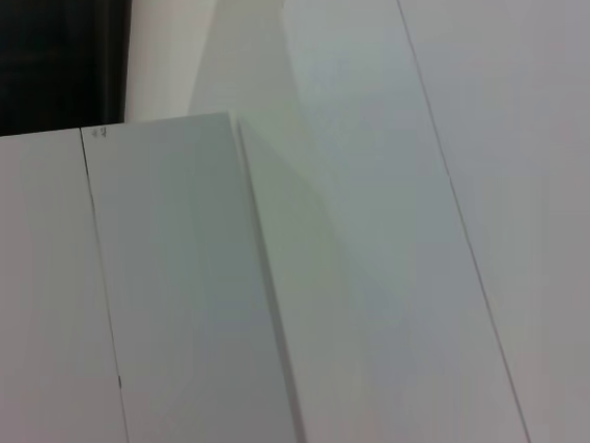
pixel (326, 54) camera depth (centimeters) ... 94
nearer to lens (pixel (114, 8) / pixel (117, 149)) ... pixel (117, 149)
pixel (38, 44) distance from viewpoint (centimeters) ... 328
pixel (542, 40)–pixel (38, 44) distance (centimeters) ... 324
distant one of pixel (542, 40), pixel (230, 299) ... pixel (230, 299)
